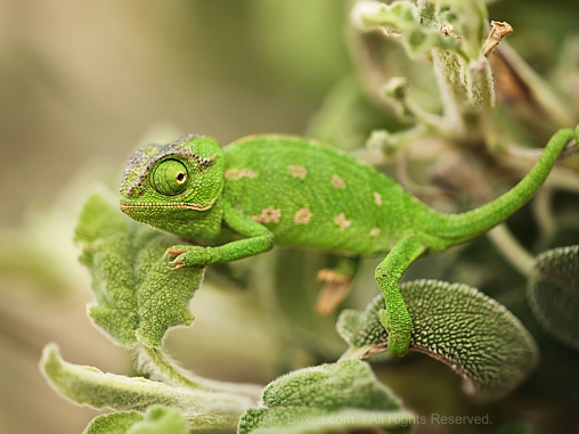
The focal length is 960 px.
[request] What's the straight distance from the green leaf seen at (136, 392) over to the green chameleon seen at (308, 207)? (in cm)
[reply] 6.1cm.
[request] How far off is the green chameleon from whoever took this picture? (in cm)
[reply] 23.5cm.
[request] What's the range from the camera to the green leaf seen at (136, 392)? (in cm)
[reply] 20.6cm.
